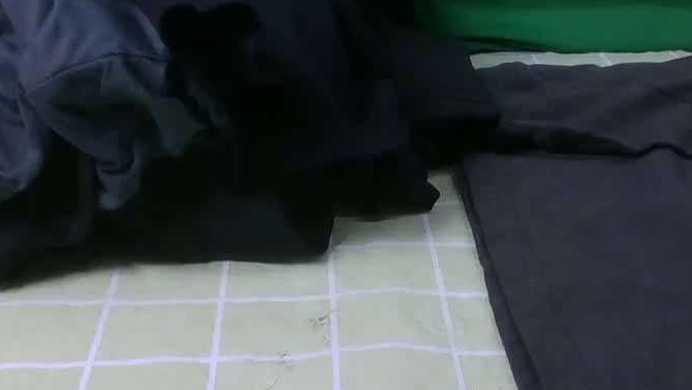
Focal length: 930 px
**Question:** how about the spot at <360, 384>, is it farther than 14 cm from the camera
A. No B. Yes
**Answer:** B.

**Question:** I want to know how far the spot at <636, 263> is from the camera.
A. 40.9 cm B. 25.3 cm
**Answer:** A.

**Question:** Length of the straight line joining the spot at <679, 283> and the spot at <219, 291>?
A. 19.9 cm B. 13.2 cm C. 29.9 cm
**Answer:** A.

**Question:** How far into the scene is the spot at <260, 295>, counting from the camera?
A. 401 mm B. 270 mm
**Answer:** A.

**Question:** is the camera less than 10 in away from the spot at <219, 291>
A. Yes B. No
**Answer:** B.

